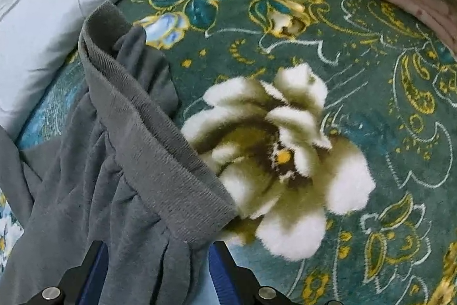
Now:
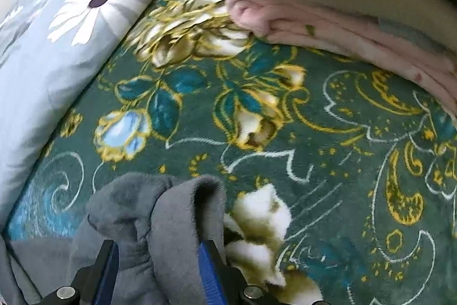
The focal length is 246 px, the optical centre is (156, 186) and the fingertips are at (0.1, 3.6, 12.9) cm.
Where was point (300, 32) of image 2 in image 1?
out of view
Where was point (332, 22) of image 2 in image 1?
out of view
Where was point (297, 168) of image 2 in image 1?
[326, 53]
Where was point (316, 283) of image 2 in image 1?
[359, 147]
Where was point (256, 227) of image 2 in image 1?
[297, 95]
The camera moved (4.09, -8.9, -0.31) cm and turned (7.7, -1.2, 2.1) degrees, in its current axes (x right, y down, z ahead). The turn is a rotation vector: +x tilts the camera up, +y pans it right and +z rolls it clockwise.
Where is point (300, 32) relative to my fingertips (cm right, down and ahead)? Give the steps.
Same point in image 1: out of view, so can't triangulate
Depth by eye ≈ 17.4 cm
Right of the camera ≈ 14.1 cm
Down from the camera ≈ -15.0 cm
Offset = (right, down, depth) - fingertips = (14.1, -15.0, 17.4) - (0.1, 3.6, 12.9) = (14.0, -18.6, 4.5) cm
If I closed now, would that point be between the fingertips? no
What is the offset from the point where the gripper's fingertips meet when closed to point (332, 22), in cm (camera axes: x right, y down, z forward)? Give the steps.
Same point in image 1: out of view, so can't triangulate
Depth by eye ≈ 14.1 cm
Right of the camera ≈ 16.0 cm
Down from the camera ≈ -14.8 cm
Offset = (right, down, depth) - fingertips = (16.0, -14.8, 14.1) - (0.1, 3.6, 12.9) = (15.9, -18.4, 1.2) cm
If I closed now, would that point be between the fingertips? no
